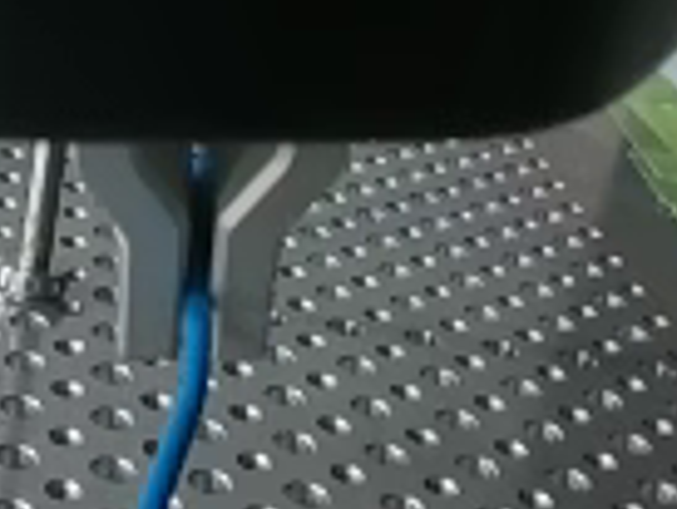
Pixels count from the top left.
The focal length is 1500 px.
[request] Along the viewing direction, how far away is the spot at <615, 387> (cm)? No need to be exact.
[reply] About 39 cm
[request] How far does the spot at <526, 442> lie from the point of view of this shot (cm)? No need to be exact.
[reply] About 35 cm
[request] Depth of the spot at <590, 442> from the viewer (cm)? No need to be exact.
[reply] About 36 cm
